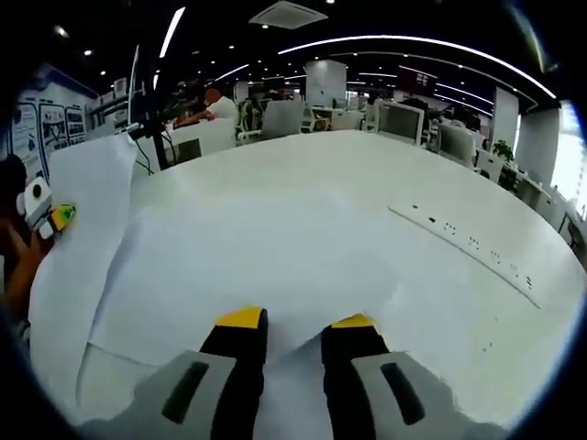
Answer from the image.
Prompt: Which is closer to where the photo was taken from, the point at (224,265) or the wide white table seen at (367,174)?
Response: point at (224,265)

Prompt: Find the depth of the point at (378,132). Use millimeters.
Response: 1547

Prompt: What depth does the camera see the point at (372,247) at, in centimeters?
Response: 17.7

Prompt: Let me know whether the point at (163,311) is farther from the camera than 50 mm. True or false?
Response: true

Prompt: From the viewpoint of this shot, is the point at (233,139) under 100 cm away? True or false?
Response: false

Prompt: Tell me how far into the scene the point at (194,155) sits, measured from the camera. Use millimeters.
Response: 1589

